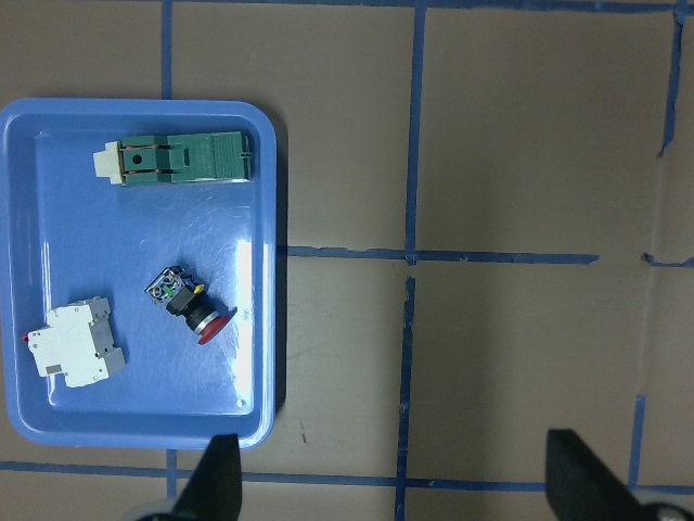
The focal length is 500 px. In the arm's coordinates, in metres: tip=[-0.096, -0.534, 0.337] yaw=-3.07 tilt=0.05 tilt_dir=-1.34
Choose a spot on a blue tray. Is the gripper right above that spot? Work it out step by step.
Blue tray: at (80, 236)
Spot straight below the gripper: (367, 296)
Error right in the image ~ -0.283 m
Error up in the image ~ 0.067 m
Image right, in the arm's axes = (cos(yaw), sin(yaw)) = (cos(-3.07), sin(-3.07)) = (-0.997, -0.072)
Image up, in the arm's axes = (-sin(yaw), cos(yaw)) = (0.072, -0.997)
Move = error right * image right + error up * image up = -0.283 * (-0.997, -0.072) + 0.067 * (0.072, -0.997) = (0.287, -0.046) m
Target = tip + move = (-0.096, -0.534) + (0.287, -0.046) = (0.191, -0.580) m
Length of the move = sqrt(0.287**2 + (-0.046)**2) = 0.291 m
Lined up (within 0.02 m)? 0.291 >= 0.02, so no
